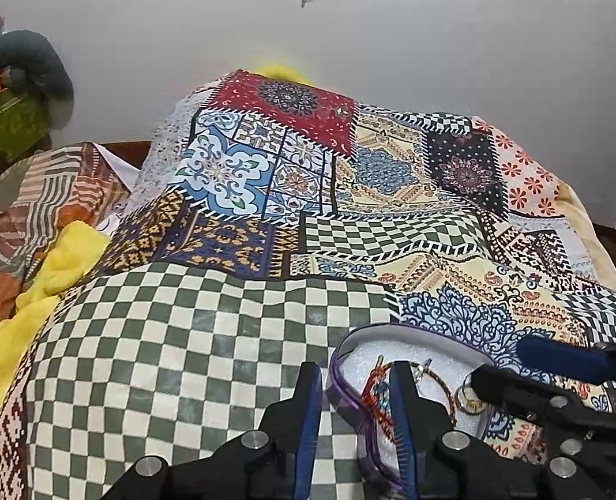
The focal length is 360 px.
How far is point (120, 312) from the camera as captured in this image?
205mm

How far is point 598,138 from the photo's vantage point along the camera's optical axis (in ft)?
4.152

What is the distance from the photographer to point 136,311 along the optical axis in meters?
0.207

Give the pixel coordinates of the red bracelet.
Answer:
(373, 384)

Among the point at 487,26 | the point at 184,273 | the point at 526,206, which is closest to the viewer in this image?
the point at 184,273

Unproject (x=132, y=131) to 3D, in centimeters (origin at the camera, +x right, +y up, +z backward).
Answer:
(-75.0, 50.7, -131.4)

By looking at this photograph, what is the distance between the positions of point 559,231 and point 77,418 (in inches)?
26.61

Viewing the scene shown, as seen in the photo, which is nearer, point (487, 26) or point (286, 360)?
point (286, 360)

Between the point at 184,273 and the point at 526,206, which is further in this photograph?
the point at 526,206

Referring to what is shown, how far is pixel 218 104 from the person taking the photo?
491 millimetres

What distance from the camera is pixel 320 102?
609mm

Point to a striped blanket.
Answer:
(11, 224)

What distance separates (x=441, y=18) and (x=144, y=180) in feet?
3.877

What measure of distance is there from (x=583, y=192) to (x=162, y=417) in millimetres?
2102

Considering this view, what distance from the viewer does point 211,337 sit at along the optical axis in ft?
0.688

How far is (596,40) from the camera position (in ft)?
3.108

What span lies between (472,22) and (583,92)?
647 mm

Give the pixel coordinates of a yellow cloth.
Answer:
(11, 350)

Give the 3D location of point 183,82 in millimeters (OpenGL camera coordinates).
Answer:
(-495, 648, -1206)

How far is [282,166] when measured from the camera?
0.459 metres
